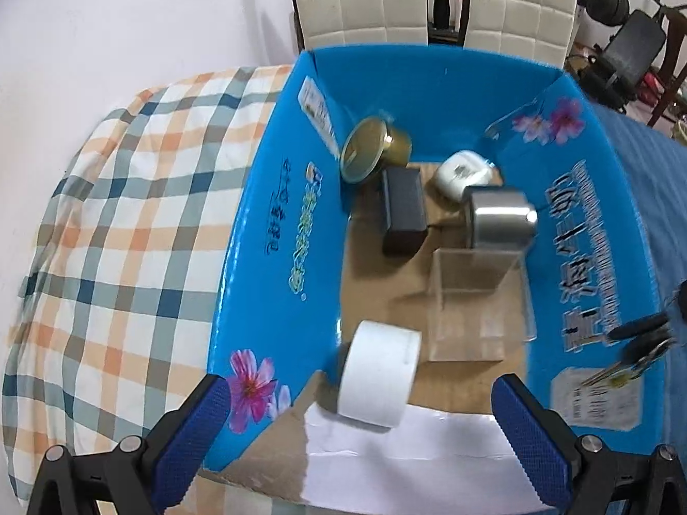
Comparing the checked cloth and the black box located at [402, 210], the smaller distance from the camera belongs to the black box.
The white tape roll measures 41 millimeters across.
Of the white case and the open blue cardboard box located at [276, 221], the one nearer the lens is the open blue cardboard box.
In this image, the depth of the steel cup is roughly 201 millimeters.
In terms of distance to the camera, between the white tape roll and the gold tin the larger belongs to the gold tin.
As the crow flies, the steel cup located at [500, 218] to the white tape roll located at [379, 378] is 134 millimeters.
